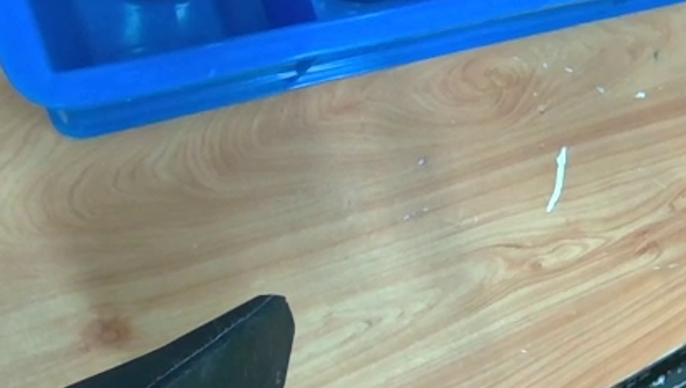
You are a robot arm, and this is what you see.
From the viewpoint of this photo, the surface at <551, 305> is 33 cm away.
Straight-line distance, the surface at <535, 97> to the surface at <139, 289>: 20 cm.
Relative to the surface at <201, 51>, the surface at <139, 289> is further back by 7 cm.
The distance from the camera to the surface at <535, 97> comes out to 34 cm.
